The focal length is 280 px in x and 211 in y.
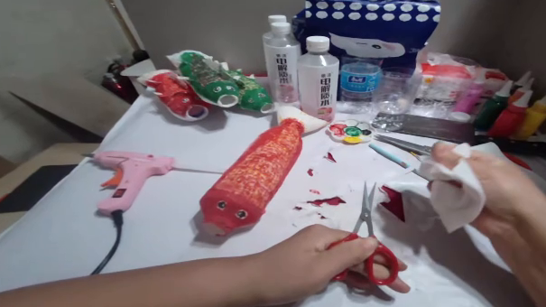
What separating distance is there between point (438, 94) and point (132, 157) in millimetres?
522

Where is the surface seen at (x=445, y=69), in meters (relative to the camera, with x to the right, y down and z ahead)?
(0.322, -0.208, 0.461)

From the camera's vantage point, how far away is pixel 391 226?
0.307 metres

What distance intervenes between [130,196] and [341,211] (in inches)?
9.95

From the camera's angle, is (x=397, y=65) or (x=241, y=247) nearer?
(x=241, y=247)

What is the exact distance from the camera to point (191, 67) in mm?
492

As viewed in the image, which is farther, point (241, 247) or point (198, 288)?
point (241, 247)

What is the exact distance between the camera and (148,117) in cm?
57.5

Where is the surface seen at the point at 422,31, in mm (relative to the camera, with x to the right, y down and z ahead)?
(233, -253, 384)

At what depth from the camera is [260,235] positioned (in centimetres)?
32.0

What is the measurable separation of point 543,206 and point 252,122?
16.92 inches

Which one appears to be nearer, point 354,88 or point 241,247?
point 241,247

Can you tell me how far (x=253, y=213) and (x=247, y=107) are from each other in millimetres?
297

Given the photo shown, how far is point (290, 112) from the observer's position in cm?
44.5

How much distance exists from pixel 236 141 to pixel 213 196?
0.632 feet

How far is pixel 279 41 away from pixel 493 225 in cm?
46.1

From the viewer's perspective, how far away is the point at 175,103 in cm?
50.0

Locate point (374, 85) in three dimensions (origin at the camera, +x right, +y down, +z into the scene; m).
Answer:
(0.176, -0.157, 0.455)

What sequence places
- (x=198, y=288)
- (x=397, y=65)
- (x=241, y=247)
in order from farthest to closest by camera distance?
1. (x=397, y=65)
2. (x=241, y=247)
3. (x=198, y=288)

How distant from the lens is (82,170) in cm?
46.9

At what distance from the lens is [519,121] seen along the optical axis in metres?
0.376

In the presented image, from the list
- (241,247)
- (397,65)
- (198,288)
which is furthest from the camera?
(397,65)

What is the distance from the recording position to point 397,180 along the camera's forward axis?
1.178 ft
